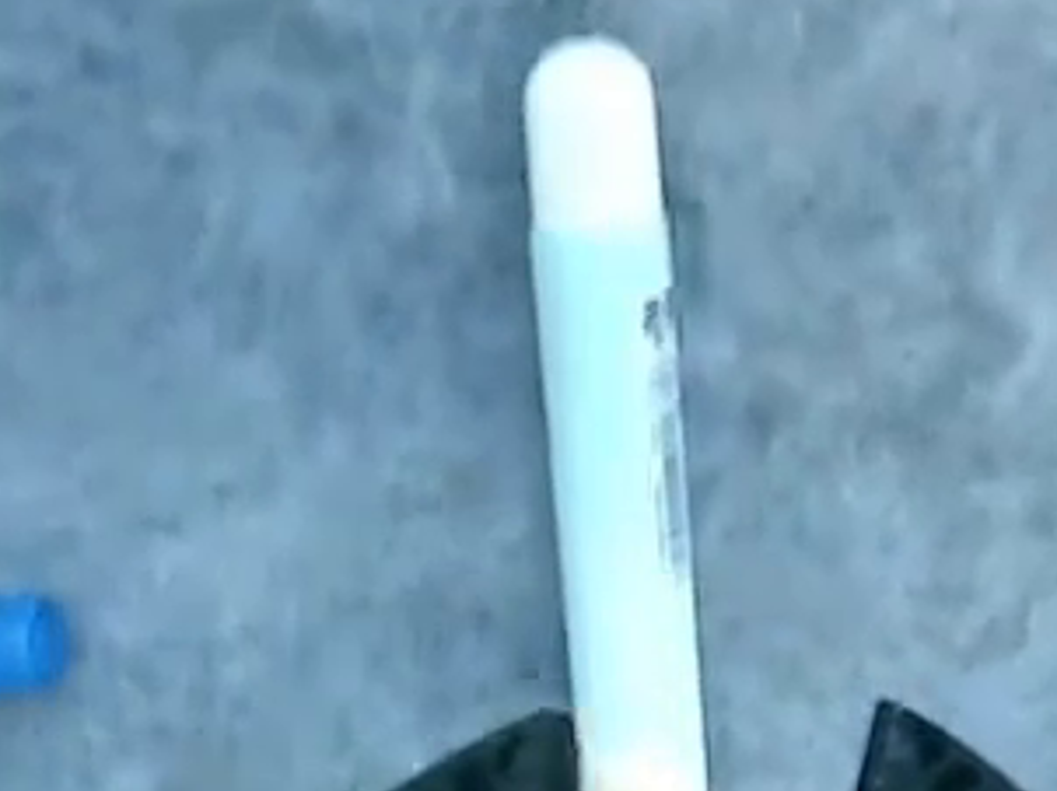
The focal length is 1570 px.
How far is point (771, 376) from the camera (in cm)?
14.8
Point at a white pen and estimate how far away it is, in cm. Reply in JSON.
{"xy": [600, 320], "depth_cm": 13.6}
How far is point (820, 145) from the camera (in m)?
0.142
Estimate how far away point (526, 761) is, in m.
0.124
